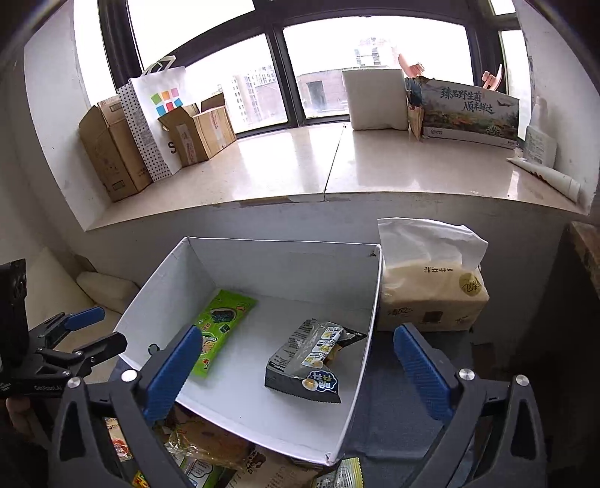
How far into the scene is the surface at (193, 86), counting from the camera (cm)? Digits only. 68.0
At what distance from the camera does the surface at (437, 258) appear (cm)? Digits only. 22.5
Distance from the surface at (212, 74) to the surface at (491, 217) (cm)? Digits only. 100.4
